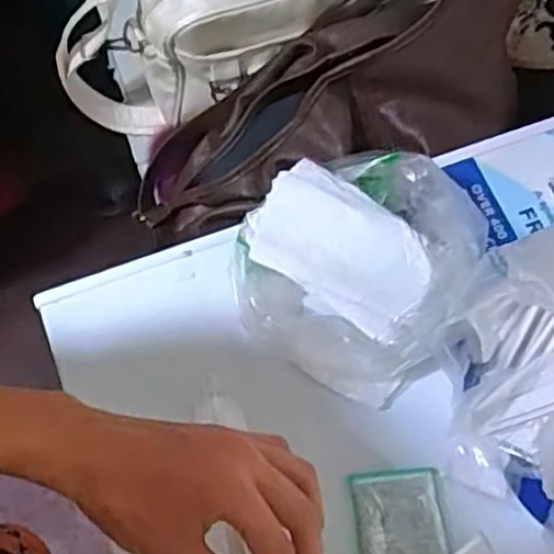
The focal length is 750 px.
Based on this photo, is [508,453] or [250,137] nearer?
[508,453]

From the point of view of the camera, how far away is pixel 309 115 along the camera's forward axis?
0.618 meters

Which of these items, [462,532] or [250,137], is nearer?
[462,532]

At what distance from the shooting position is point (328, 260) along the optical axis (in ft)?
1.747

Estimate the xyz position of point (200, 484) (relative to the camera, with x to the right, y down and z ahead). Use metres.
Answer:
(-0.038, 0.103, 0.377)

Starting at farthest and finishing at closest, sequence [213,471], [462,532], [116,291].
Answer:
[116,291], [462,532], [213,471]

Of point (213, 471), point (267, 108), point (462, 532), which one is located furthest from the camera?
point (267, 108)

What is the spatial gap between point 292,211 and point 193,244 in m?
0.091

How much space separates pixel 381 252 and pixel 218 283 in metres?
0.124

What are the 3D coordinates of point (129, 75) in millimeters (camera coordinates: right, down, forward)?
(-164, -226, 822)

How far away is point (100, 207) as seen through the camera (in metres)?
1.472

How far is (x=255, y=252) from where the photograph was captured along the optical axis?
527 mm

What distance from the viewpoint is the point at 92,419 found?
403 millimetres

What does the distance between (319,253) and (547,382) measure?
6.70 inches

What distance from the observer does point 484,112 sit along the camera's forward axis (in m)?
0.635

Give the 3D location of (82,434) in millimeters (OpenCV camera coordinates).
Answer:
(-102, 83, 392)

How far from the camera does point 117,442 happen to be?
395 millimetres

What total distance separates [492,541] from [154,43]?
46.5 centimetres

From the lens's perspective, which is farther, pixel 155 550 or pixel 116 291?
pixel 116 291

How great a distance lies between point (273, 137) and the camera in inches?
25.21

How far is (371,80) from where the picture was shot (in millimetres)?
619

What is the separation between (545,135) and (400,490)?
0.309m

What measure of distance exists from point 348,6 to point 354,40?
5.6 centimetres
